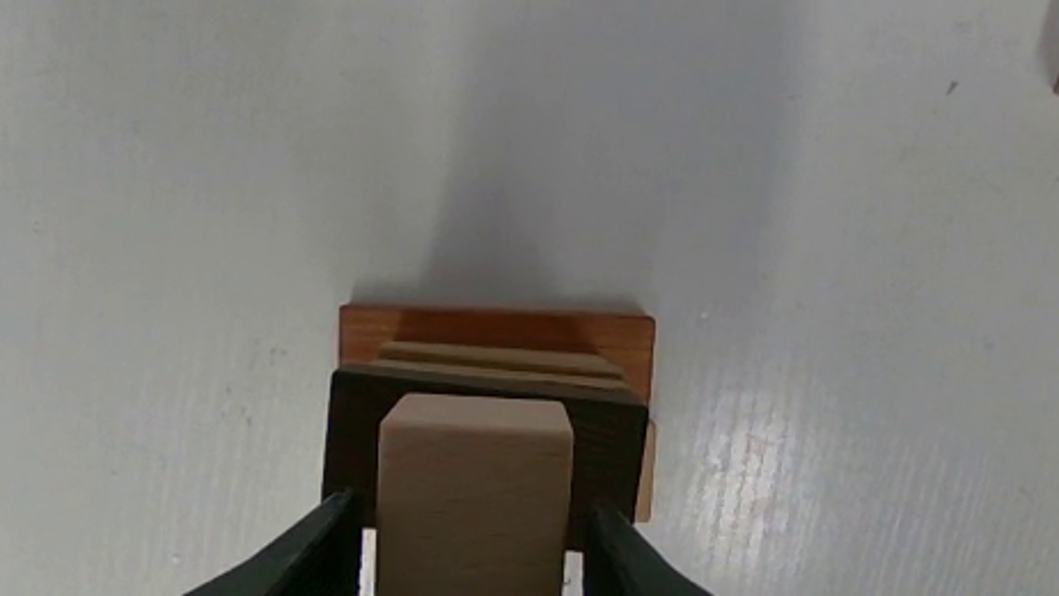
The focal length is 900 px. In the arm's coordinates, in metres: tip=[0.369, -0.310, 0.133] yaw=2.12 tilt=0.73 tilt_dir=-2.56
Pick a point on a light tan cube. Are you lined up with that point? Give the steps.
Light tan cube: at (475, 500)
Going straight down, the gripper lands at: (467, 511)
Error right in the image ≈ 0.003 m
Error up in the image ≈ 0.004 m
Image right, in the arm's axes = (cos(yaw), sin(yaw)) = (cos(2.12), sin(2.12)) = (-0.522, 0.853)
Image up, in the arm's axes = (-sin(yaw), cos(yaw)) = (-0.853, -0.522)
Move = error right × image right + error up × image up = 0.003 × (-0.522, 0.853) + 0.004 × (-0.853, -0.522) = (-0.005, 0.000) m
New position = tip + move = (0.369, -0.310) + (-0.005, 0.000) = (0.364, -0.310) m
Distance to move = √((-0.005)² + 0.000²) = 0.005 m
Lined up (within 0.02 m)? 0.005 < 0.02, so yes
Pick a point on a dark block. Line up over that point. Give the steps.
Dark block: at (613, 450)
Going straight down, the gripper lands at: (467, 511)
Error right in the image ≈ 0.026 m
Error up in the image ≈ 0.006 m
Image right, in the arm's axes = (cos(yaw), sin(yaw)) = (cos(2.12), sin(2.12)) = (-0.522, 0.853)
Image up, in the arm's axes = (-sin(yaw), cos(yaw)) = (-0.853, -0.522)
Move = error right × image right + error up × image up = 0.026 × (-0.522, 0.853) + 0.006 × (-0.853, -0.522) = (-0.019, 0.019) m
New position = tip + move = (0.369, -0.310) + (-0.019, 0.019) = (0.350, -0.291) m
Distance to move = √((-0.019)² + 0.019²) = 0.027 m
Lined up before moving (within 0.02 m)? 0.027 ≥ 0.02, so no
